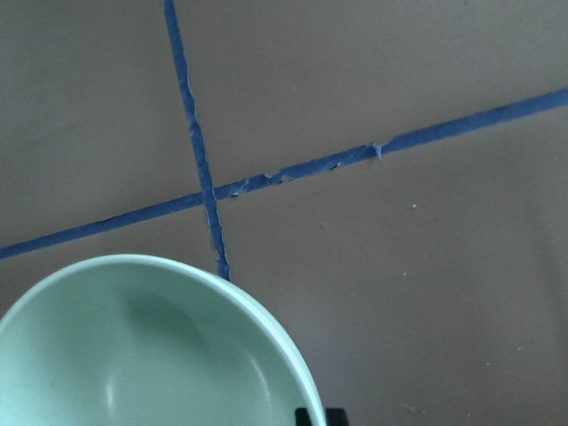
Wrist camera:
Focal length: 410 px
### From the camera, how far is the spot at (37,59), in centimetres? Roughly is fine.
Seen from the camera, the spot at (37,59) lies at a depth of 37 cm.

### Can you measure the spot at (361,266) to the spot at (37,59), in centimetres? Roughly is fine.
From the spot at (361,266) to the spot at (37,59) it is 34 cm.

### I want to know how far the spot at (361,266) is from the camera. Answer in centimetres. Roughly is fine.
The spot at (361,266) sits 27 cm from the camera.

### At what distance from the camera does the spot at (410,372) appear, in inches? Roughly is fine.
The distance from the camera to the spot at (410,372) is 10 in.

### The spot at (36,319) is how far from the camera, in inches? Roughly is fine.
The spot at (36,319) appears at a camera distance of 8 in.

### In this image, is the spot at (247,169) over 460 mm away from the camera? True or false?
false

